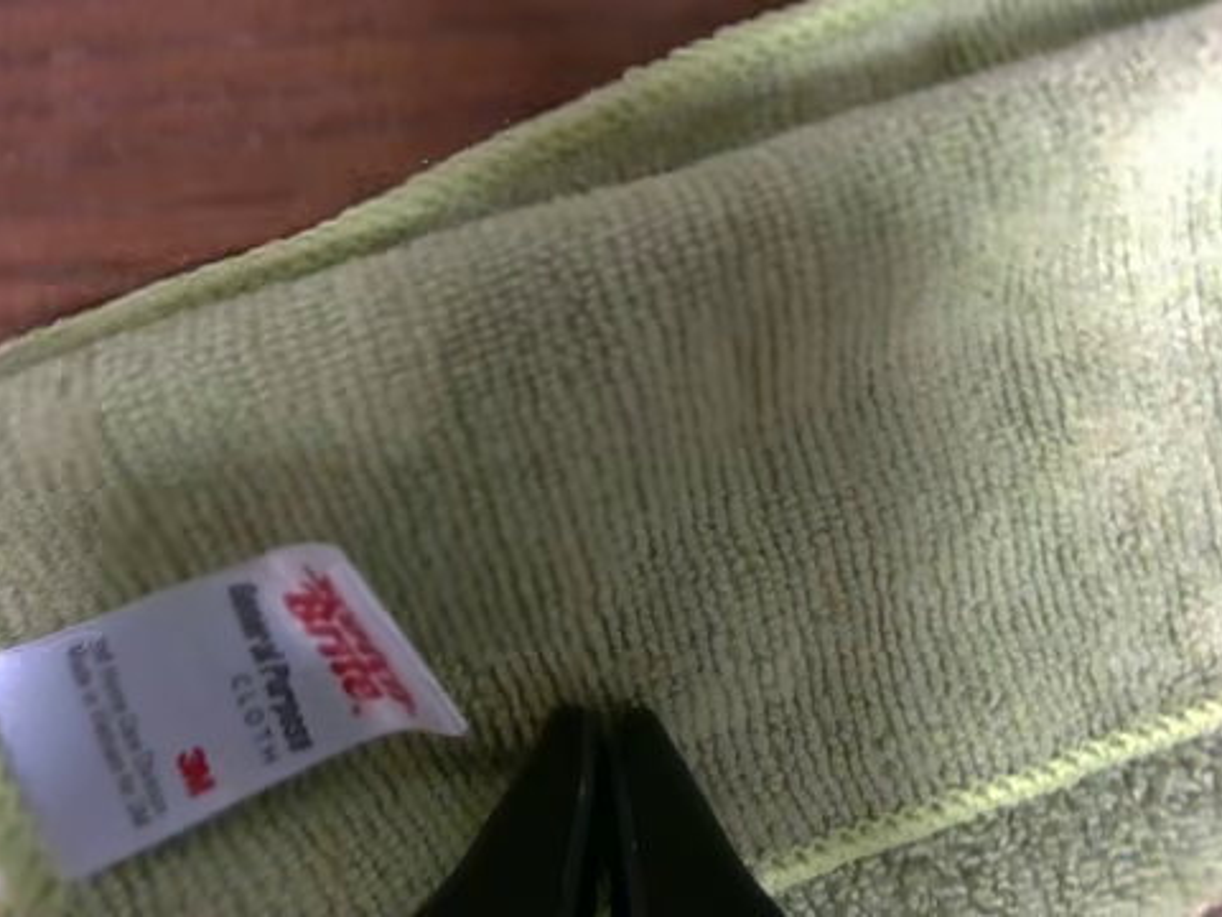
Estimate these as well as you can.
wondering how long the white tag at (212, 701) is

4.1 centimeters, roughly.

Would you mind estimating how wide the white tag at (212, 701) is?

Somewhere near 2.3 centimeters.

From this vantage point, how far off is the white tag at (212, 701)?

Looks like 8.5 centimeters.

